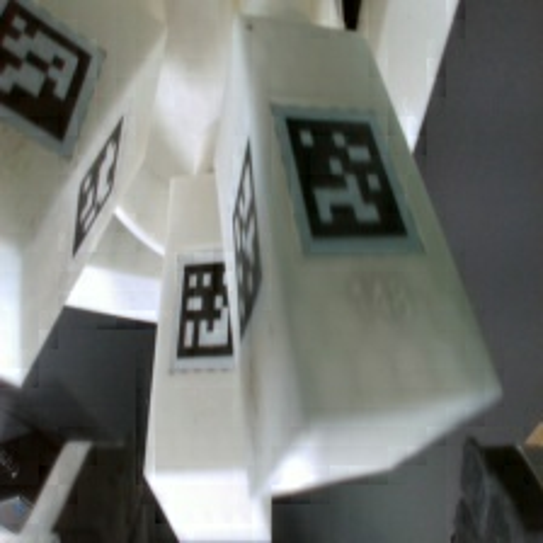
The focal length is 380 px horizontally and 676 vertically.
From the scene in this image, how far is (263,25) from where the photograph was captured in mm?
93

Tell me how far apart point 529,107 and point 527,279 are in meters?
0.074

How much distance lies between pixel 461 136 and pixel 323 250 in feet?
0.447

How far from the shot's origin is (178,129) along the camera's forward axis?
16.7 cm

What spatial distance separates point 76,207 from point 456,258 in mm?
188

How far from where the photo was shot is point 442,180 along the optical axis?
0.616 ft

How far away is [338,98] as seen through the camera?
0.291 feet

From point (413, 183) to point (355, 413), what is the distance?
0.038m

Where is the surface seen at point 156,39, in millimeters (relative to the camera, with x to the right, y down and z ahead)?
(-37, -39, 119)

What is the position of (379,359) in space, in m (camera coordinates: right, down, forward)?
(0.017, 0.008, 0.061)

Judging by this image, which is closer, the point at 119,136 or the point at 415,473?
the point at 119,136

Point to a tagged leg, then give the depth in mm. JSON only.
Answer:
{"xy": [328, 267], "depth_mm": 67}

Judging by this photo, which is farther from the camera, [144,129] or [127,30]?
[144,129]

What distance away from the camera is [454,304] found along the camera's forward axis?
0.070 m

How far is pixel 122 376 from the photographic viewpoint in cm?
27.5

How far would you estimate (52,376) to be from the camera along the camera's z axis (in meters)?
0.277

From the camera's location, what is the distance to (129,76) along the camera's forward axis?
0.109m

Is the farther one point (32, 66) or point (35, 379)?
point (35, 379)
